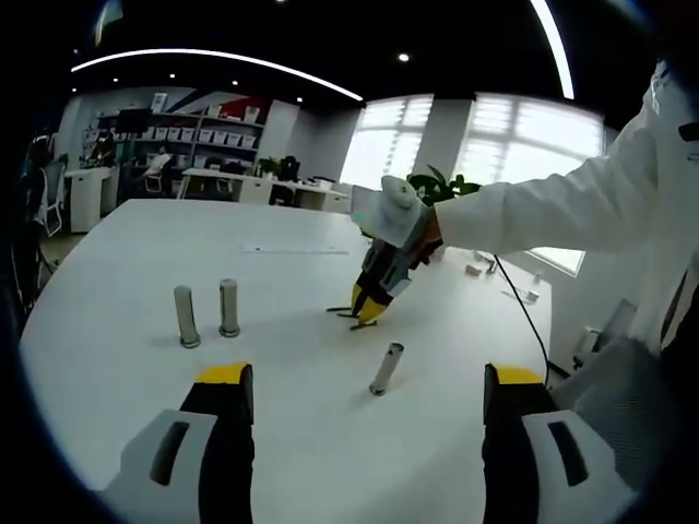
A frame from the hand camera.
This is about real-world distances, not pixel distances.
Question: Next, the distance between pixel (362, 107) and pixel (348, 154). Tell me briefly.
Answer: Just about 109.4 cm.

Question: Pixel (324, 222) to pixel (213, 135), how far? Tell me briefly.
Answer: 481.5 cm or so.

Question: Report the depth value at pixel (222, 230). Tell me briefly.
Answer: Approximately 52.1 cm.

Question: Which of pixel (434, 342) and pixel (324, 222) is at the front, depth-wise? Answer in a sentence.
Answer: That would be pixel (434, 342).

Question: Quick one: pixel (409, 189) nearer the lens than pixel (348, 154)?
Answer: Yes

